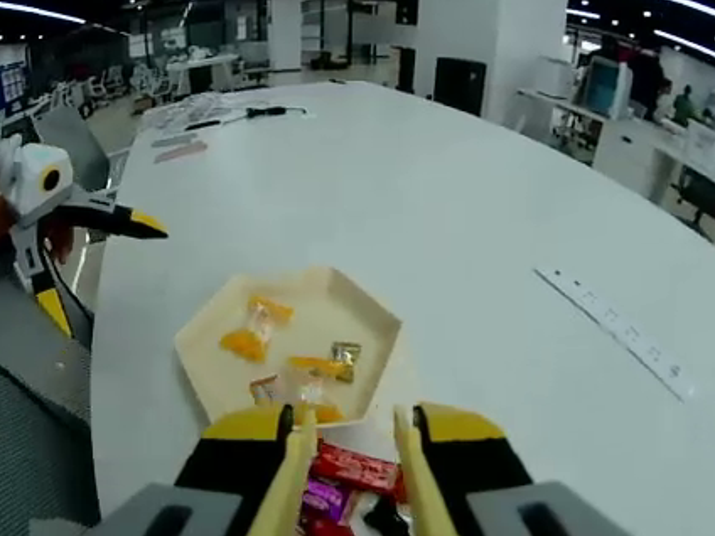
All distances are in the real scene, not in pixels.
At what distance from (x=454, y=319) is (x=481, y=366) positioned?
0.070 m

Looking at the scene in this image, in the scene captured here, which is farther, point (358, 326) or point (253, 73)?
point (253, 73)

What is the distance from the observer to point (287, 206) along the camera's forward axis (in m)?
0.589

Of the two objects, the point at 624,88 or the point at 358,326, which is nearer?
the point at 358,326

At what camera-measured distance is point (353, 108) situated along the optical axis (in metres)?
1.187

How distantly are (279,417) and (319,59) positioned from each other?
679.7 cm

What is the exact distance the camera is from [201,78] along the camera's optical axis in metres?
4.413

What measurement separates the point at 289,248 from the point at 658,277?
2.051 ft

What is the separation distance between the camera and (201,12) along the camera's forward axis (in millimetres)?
4949

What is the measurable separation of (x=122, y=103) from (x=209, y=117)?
5.980m

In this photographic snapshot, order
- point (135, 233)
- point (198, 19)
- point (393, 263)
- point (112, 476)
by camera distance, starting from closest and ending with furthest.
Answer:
1. point (112, 476)
2. point (135, 233)
3. point (393, 263)
4. point (198, 19)

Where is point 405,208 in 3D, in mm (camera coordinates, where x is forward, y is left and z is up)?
(594, -82, 102)

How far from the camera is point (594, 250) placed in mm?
513

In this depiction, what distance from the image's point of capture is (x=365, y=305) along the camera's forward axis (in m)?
0.372

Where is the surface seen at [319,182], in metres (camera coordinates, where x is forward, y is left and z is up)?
(0.663, 0.073, 0.163)

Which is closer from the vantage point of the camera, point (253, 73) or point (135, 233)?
point (135, 233)

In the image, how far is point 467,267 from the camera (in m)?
0.469

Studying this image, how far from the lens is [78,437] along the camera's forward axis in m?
0.244

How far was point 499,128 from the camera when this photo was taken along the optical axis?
109.4 centimetres

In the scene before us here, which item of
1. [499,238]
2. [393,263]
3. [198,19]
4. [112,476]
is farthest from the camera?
[198,19]

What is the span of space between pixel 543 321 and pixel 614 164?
6.835ft

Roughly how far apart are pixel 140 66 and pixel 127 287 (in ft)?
23.023

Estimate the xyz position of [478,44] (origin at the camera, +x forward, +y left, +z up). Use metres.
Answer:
(2.368, -0.998, 1.821)
